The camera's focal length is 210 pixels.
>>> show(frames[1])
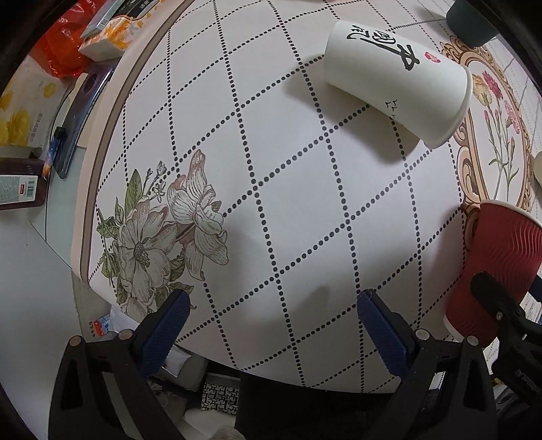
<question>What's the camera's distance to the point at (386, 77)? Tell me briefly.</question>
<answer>I'd estimate 7.9 cm.</answer>
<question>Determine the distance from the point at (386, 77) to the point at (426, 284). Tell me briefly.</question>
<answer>Roughly 16.1 cm.</answer>
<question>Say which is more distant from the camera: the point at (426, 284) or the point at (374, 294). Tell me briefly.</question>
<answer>The point at (426, 284), it's more distant.</answer>
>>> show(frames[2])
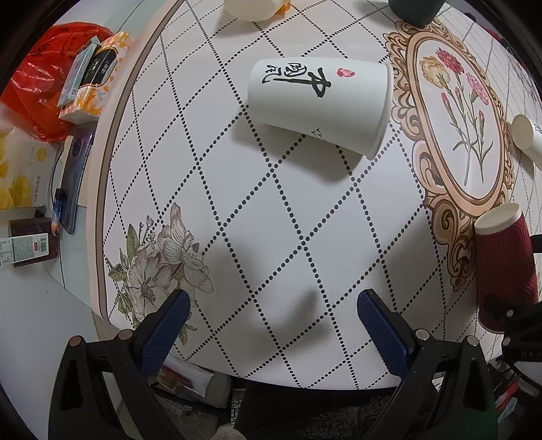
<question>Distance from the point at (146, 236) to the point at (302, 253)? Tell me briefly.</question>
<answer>About 15.6 cm apart.</answer>
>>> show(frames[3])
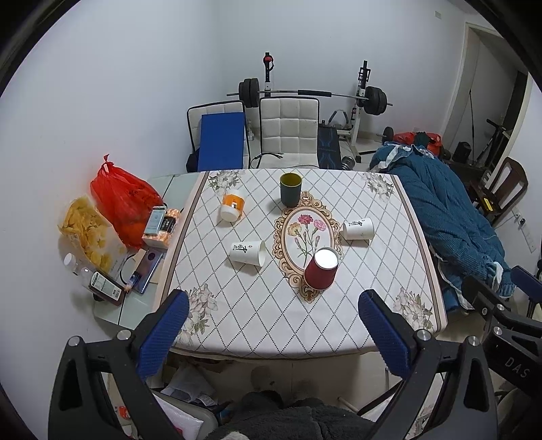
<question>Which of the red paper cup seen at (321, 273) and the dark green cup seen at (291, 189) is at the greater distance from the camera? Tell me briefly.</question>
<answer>The dark green cup lies farther out.</answer>
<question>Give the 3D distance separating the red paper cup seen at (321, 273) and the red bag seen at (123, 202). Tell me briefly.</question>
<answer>The distance is about 66.3 cm.</answer>
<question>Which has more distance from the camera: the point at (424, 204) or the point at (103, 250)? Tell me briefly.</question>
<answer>Farther: the point at (424, 204)</answer>
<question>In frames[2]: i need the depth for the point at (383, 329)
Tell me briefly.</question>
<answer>Approximately 7.7 cm.</answer>
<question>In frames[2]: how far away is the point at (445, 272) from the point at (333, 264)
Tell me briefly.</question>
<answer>That's roughly 12.3 cm.</answer>
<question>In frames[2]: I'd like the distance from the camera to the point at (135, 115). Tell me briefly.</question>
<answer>Looks like 17.9 cm.</answer>
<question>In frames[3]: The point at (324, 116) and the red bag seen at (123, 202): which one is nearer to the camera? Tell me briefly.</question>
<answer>The red bag seen at (123, 202) is closest.</answer>
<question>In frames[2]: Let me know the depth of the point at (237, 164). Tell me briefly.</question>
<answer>16.8 cm.</answer>
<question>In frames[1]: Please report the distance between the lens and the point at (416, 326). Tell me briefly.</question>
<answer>Roughly 14.3 cm.</answer>
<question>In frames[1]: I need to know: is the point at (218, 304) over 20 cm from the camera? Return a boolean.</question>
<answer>False</answer>
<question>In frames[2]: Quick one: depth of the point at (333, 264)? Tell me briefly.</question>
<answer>The point at (333, 264) sits about 16.5 cm away.</answer>
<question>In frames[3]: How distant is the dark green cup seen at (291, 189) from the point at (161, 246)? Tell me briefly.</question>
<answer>Roughly 47.1 cm.</answer>
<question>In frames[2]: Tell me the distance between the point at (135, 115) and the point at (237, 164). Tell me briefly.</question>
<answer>Close to 15.5 cm.</answer>
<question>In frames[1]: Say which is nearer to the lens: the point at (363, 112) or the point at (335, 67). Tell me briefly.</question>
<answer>It looks like the point at (335, 67) is nearer.</answer>
